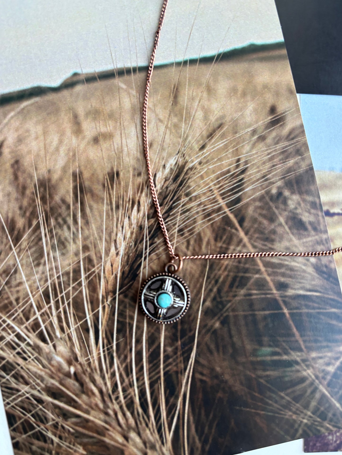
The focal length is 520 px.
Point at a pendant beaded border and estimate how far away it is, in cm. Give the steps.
Pixel: (177, 280)
Edge pixels: (156, 323), (174, 273)
Size in the image = √((174 − 156)² + (323 − 273)²) = 53 px
Real size ≈ 1.8 cm
Depth = focal length × real size / size in the image = 520 × 1.8 / 53 = 17.7 cm
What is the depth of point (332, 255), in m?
0.19
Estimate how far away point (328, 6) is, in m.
0.22
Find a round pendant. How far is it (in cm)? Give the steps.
Pixel: (164, 298)
Edge pixels: (141, 286), (187, 309)
Size in the image = √((187 − 141)² + (309 − 286)²) = 51 px
Real size ≈ 1.8 cm
Depth = focal length × real size / size in the image = 520 × 1.8 / 51 = 18.4 cm
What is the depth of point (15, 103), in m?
0.19
